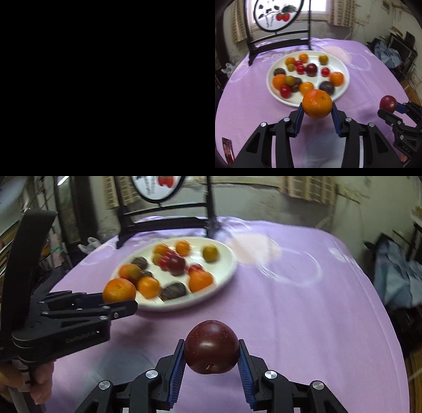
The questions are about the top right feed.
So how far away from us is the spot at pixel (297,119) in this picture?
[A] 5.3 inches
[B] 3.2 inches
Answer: B
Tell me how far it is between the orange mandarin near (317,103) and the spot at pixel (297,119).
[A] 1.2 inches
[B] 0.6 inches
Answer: A
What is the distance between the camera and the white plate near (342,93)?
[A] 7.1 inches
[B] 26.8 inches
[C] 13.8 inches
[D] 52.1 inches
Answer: A
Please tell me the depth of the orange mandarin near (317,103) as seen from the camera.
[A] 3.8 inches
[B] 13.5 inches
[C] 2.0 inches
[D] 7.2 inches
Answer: A
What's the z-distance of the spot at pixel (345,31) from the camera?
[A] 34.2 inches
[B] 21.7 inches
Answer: A
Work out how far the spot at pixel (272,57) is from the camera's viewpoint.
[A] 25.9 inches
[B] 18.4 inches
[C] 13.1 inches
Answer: C
